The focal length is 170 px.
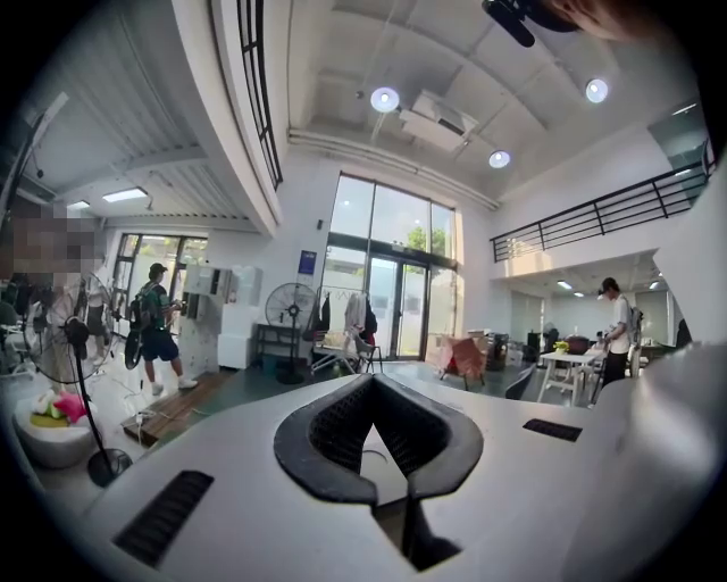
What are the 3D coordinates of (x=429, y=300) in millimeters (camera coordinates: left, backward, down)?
(-1544, -4039, 263)

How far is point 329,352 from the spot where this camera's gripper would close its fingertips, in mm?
2814

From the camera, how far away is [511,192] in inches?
143.50

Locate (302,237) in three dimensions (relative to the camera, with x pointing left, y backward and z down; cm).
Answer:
(123.3, -312.5, -102.3)

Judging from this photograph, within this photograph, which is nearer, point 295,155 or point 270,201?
point 270,201

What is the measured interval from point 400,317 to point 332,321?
1.555m

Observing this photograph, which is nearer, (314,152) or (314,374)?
(314,374)

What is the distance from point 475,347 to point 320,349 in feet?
8.157

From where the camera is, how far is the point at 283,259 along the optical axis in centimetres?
299.6

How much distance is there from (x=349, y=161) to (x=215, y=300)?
3996 millimetres

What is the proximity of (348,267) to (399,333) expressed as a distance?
1.863 m

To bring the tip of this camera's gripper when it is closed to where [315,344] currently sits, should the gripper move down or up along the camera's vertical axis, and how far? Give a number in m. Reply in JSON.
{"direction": "down", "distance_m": 0.869}

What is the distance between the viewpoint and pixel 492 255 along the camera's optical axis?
174.38 inches

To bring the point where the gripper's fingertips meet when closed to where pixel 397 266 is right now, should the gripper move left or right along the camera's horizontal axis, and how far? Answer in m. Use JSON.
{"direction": "right", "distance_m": 0.698}

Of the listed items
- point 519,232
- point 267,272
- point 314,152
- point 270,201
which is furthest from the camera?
point 519,232

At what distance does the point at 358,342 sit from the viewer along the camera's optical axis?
8.634 ft

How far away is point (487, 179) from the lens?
4.328 m

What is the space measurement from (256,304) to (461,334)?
455.6 centimetres

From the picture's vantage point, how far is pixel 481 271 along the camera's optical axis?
13.962 feet

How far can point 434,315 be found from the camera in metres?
4.048

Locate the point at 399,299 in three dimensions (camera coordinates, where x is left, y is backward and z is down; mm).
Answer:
(-746, -3872, 220)

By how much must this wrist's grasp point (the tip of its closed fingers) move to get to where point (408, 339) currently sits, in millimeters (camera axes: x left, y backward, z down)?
(-965, -3751, 1101)

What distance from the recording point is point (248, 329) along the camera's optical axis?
232.7 cm

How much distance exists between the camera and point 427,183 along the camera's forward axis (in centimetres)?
400.1

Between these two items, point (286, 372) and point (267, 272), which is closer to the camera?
point (286, 372)

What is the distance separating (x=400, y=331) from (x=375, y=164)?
4049 millimetres

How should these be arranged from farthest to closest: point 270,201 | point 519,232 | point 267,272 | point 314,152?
point 519,232 > point 314,152 > point 267,272 > point 270,201
